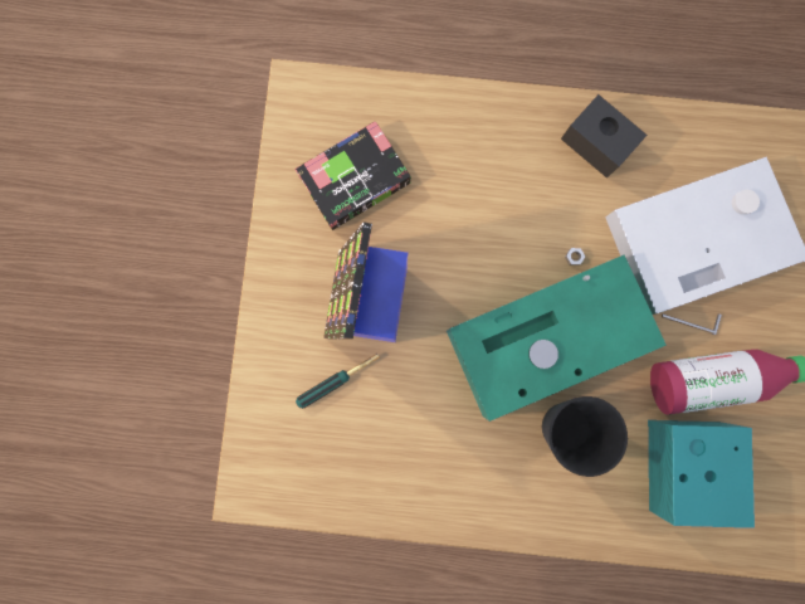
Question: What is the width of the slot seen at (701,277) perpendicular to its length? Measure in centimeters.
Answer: 2.0 cm.

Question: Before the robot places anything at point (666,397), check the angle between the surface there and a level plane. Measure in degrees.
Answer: 90°.

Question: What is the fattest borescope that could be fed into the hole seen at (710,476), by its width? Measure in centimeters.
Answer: 1.3 cm.

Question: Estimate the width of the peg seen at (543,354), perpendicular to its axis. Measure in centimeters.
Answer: 3.1 cm.

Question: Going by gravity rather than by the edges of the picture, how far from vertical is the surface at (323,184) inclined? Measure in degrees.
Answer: 90°.

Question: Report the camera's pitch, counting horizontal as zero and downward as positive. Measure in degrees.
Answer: 84°.

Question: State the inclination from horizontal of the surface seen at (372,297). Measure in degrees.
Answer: 0°.

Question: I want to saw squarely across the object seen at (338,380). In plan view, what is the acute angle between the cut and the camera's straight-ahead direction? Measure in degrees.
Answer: 31°.

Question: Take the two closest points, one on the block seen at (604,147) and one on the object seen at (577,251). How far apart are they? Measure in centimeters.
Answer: 9.7 cm.

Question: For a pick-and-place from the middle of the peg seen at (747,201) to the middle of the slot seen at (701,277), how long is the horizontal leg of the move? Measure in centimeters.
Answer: 10.2 cm.

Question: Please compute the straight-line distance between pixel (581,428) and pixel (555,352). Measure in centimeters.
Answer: 11.5 cm.

